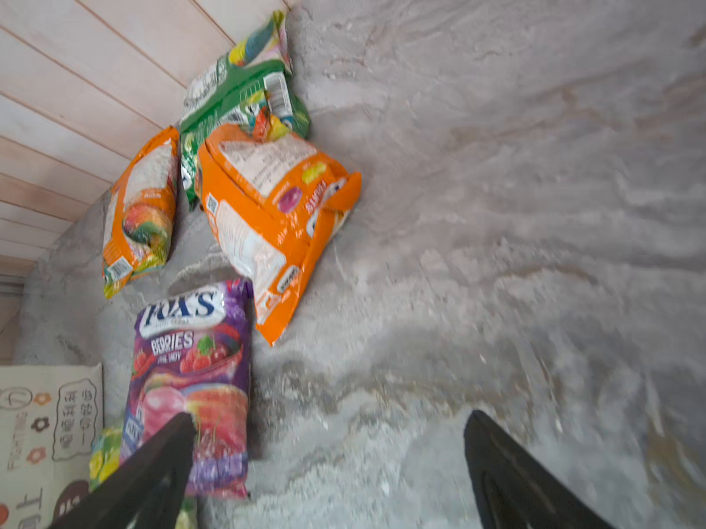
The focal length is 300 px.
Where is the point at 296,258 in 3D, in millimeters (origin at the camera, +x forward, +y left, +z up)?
(191, 38, 3)

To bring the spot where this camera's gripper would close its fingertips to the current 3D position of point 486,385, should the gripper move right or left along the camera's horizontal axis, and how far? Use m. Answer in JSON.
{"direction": "right", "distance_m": 0.072}

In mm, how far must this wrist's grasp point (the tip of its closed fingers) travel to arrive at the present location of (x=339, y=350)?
100

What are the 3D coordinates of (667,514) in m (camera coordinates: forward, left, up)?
(0.119, -0.115, -0.086)

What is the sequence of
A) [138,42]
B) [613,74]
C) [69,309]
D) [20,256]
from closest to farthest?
[613,74] < [138,42] < [69,309] < [20,256]

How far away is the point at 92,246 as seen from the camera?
434 millimetres

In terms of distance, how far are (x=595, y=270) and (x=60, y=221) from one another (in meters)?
0.716

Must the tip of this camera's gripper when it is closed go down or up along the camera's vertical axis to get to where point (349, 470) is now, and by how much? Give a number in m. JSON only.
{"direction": "down", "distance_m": 0.065}

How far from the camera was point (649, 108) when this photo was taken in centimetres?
14.2

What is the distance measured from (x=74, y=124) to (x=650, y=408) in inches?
21.98

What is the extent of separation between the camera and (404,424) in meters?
0.168

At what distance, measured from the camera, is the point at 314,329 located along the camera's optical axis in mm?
209

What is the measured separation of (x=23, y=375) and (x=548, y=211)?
0.464 m

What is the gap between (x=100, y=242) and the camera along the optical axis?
42.0 centimetres

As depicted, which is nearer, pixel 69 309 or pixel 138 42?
pixel 138 42

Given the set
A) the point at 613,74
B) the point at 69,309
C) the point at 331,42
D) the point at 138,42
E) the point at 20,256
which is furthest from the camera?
the point at 20,256

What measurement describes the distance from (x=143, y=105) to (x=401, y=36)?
0.319 m

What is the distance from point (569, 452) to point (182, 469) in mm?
151

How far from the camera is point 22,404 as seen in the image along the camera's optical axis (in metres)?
0.261

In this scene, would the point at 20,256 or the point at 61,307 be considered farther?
the point at 20,256

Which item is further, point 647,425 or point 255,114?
point 255,114

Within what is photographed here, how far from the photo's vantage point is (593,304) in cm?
13.9

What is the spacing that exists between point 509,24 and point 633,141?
0.092 m

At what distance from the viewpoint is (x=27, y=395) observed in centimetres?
26.8

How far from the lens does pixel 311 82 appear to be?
25.0cm

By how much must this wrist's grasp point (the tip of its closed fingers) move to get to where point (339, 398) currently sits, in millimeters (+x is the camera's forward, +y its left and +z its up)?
(94, 3, -30)

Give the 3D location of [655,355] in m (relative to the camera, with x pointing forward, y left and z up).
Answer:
(0.128, -0.120, -0.034)
